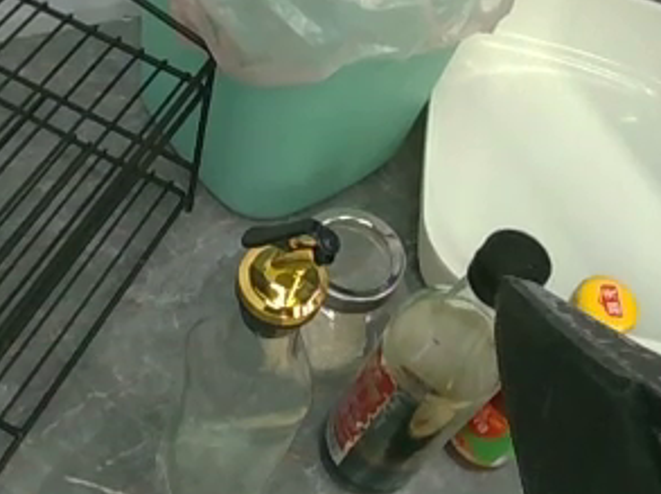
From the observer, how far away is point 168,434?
1.594ft

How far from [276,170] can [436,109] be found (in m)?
0.142

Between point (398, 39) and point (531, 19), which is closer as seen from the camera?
point (398, 39)

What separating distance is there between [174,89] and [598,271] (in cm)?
36.7

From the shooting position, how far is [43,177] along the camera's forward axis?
645 millimetres

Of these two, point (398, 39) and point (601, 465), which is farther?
point (398, 39)

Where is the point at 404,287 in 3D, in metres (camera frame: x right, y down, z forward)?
(0.054, 0.029, 0.673)

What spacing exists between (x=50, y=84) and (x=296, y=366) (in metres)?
0.412

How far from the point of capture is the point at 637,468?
0.327 ft

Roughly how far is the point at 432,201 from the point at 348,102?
0.102m

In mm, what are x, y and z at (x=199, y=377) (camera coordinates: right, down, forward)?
(-59, 58, 398)

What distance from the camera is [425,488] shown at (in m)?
0.595

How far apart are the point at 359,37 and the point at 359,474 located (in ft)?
0.863

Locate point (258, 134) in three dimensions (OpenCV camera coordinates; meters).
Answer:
(-0.048, -0.074, 0.575)

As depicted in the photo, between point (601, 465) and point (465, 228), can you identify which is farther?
point (465, 228)

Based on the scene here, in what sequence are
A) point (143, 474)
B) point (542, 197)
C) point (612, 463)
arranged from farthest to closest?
1. point (542, 197)
2. point (143, 474)
3. point (612, 463)

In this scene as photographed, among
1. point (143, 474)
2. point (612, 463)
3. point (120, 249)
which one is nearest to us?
point (612, 463)

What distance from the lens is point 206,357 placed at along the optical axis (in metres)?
0.391

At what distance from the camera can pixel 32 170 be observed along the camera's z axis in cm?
64.6

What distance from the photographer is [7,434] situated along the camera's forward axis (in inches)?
21.26

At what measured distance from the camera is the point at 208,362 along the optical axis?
0.390 metres

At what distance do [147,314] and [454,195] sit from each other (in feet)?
0.892

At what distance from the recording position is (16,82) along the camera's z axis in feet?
2.252
